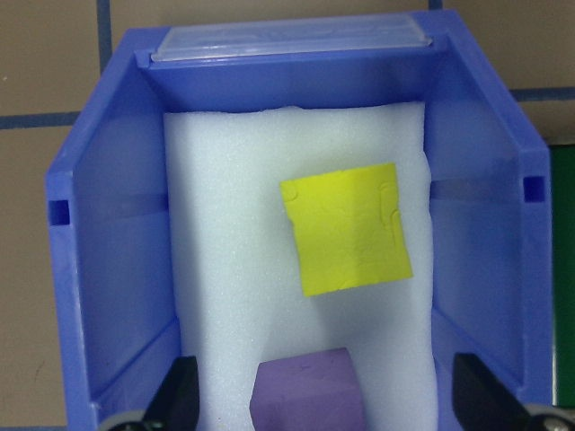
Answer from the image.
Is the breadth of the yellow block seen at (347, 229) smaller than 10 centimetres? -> yes
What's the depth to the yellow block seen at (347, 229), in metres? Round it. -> 0.21
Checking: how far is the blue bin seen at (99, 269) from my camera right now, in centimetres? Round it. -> 19
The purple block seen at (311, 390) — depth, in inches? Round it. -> 9
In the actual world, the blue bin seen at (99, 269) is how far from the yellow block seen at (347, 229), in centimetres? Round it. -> 12
